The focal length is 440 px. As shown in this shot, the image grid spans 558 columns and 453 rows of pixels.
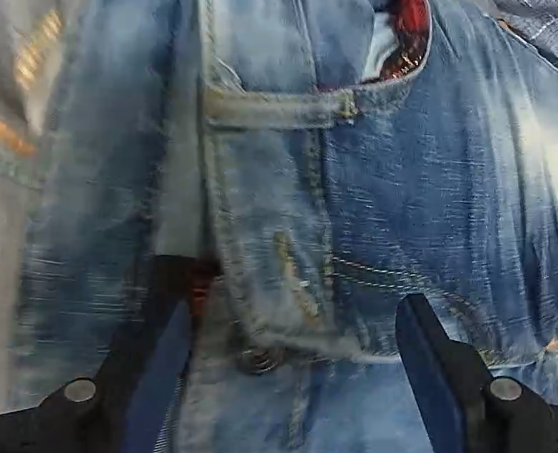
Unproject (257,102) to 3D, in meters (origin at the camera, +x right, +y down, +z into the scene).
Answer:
(-0.007, -0.038, 0.130)

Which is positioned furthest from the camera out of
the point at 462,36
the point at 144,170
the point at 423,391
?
the point at 462,36

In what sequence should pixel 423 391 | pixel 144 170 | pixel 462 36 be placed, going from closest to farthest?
1. pixel 423 391
2. pixel 144 170
3. pixel 462 36

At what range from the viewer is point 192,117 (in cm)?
12.7

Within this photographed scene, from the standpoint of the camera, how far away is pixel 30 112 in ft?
0.365

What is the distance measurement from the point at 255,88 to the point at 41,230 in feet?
0.250

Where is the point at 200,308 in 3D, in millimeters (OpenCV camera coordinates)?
(-23, 24, 123)

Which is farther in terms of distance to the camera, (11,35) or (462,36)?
(462,36)

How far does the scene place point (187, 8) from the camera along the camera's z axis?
0.129 metres

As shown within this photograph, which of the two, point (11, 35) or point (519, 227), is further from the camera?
point (519, 227)

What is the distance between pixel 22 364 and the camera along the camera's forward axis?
0.105 m

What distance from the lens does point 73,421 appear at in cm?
6.7

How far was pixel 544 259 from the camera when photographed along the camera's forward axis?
20.3cm

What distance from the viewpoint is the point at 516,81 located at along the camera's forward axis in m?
0.218

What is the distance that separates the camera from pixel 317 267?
0.445 ft

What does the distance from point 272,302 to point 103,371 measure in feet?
0.192

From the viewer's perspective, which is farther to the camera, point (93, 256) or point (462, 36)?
point (462, 36)

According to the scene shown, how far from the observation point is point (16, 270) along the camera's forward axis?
108mm

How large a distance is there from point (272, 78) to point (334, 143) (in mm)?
30

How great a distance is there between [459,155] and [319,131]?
0.251ft

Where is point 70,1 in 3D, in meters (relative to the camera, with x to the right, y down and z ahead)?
(-0.069, -0.071, 0.117)

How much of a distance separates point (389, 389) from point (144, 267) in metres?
0.096

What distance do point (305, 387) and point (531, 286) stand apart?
135 mm
